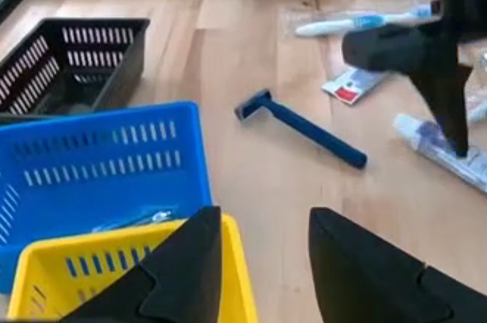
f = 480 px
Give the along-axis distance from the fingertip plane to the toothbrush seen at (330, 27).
42.1 centimeters.
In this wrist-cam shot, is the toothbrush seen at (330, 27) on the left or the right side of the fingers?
Right.
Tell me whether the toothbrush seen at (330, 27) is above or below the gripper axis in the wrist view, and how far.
0.6 centimeters up.
